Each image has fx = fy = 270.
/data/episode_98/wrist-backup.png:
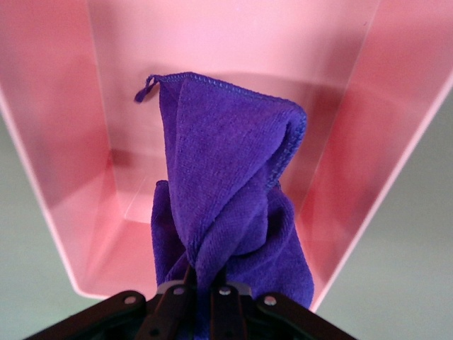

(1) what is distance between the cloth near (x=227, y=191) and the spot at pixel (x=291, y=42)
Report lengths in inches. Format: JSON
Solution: {"result_in": 6}
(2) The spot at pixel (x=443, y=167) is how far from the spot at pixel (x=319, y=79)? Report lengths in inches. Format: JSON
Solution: {"result_in": 7}
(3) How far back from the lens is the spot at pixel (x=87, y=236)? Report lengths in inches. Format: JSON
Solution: {"result_in": 11}
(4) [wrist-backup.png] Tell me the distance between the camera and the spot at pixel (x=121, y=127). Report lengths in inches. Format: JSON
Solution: {"result_in": 11}
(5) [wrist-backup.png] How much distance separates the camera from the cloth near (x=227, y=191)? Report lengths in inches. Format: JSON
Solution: {"result_in": 5}
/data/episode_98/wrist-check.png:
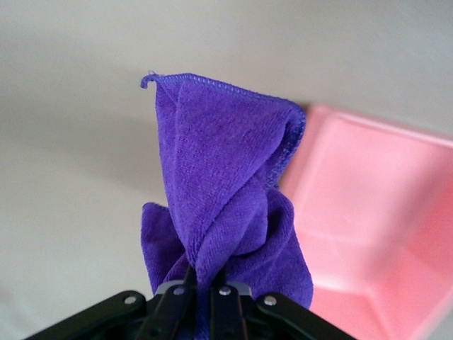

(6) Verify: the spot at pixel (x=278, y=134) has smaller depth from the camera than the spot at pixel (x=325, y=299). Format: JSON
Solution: {"result": true}
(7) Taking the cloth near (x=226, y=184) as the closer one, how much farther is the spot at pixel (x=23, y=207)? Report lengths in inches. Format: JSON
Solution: {"result_in": 12}
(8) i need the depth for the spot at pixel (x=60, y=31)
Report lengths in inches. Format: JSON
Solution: {"result_in": 13}
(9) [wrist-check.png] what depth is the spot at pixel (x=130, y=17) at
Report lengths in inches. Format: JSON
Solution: {"result_in": 12}
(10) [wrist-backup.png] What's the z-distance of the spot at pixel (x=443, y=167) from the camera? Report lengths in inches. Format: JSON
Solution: {"result_in": 11}
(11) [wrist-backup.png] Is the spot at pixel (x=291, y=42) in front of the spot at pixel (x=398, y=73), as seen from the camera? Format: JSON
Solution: {"result": false}
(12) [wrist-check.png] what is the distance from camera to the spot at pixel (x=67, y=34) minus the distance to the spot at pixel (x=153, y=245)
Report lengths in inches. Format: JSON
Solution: {"result_in": 6}
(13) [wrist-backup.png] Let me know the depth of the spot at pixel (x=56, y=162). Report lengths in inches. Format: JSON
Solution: {"result_in": 8}
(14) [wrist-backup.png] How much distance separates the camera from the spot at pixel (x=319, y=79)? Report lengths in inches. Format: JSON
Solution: {"result_in": 9}
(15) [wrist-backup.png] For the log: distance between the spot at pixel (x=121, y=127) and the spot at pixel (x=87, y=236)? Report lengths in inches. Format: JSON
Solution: {"result_in": 5}
